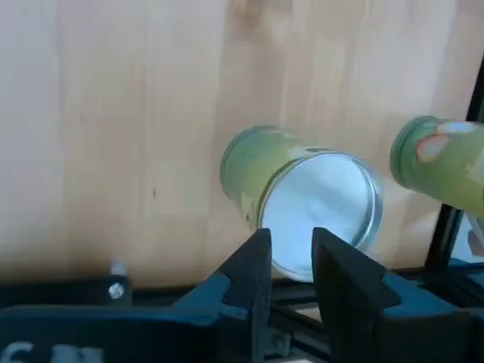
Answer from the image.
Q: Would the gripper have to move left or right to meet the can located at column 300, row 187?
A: Should be right.
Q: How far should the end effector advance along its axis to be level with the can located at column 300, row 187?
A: It's 5.6cm.
